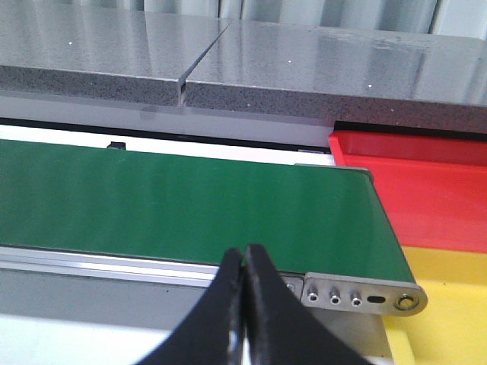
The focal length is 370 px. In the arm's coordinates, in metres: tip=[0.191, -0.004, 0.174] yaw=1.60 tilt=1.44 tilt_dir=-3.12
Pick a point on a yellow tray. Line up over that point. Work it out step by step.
Yellow tray: at (447, 334)
Going straight down, the gripper lands: below the picture
Gap right in the picture ≈ 0.164 m
Gap up in the picture ≈ 0.114 m
Picture right, in the arm's axes = (cos(yaw), sin(yaw)) = (cos(1.60), sin(1.60)) = (-0.029, 1.000)
Picture up, in the arm's axes = (-sin(yaw), cos(yaw)) = (-1.000, -0.029)
Move = gap right · picture right + gap up · picture up = 0.164 · (-0.029, 1.000) + 0.114 · (-1.000, -0.029) = (-0.119, 0.161) m
Goal = tip + move = (0.191, -0.004) + (-0.119, 0.161) = (0.072, 0.157) m
Distance to move = √((-0.119)² + 0.161²) = 0.200 m
Lined up to begin with (within 0.02 m)? 0.200 ≥ 0.02, so no
